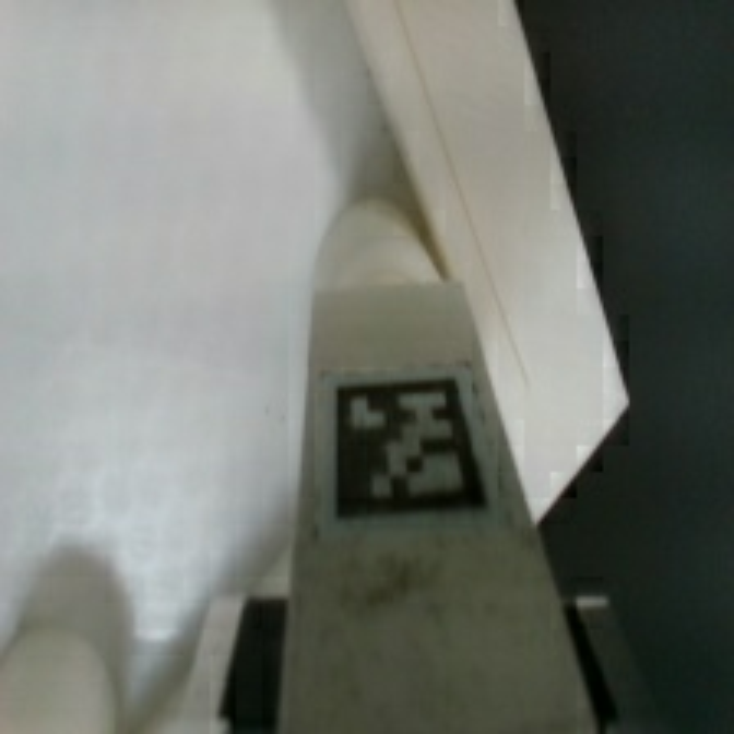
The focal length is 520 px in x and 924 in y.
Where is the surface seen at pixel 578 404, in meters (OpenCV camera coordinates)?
(0.051, 0.006, 0.129)

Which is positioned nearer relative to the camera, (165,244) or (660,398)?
(165,244)

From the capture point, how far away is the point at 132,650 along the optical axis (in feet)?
0.493

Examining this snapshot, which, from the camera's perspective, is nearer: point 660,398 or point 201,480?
point 201,480

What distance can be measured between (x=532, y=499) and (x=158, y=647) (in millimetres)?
108

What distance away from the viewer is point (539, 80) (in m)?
0.139

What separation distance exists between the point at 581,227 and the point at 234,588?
0.382 feet

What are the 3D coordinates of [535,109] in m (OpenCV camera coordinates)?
(0.035, -0.031, 0.112)

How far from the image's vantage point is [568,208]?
0.118 meters

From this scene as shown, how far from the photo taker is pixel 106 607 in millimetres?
147

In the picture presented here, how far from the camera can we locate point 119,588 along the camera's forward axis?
146 mm

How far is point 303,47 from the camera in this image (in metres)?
0.126

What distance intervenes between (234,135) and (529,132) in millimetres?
70

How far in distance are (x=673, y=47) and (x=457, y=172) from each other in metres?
0.076

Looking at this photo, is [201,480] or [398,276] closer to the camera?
[398,276]

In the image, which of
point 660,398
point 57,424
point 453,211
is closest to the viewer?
point 453,211

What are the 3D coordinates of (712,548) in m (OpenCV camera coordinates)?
(0.117, 0.036, 0.179)

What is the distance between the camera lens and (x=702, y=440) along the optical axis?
0.557ft

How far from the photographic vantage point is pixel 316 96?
0.422 feet

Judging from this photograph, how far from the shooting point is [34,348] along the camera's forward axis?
0.428ft

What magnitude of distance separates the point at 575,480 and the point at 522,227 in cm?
6.9

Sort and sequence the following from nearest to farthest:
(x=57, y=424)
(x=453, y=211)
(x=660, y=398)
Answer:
(x=453, y=211)
(x=57, y=424)
(x=660, y=398)

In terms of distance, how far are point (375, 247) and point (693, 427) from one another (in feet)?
0.391
